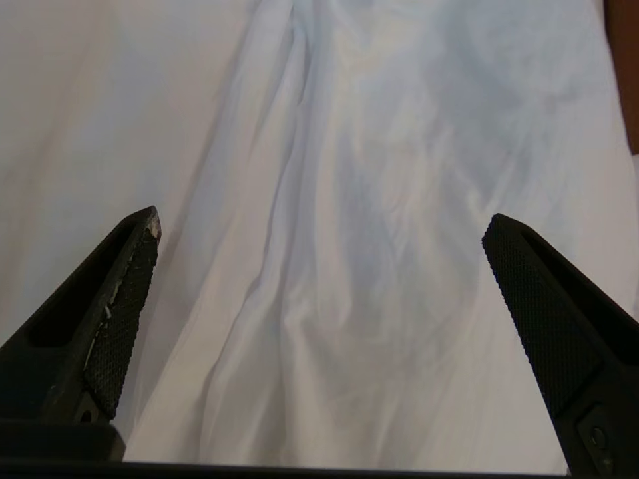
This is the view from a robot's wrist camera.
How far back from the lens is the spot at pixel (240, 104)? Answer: 16.6 cm
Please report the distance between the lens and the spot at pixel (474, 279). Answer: 20.5 cm
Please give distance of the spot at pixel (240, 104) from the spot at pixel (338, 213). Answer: 5.9 cm
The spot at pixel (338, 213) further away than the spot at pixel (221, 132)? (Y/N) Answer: Y
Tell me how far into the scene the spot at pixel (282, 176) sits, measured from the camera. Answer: 17.4 cm
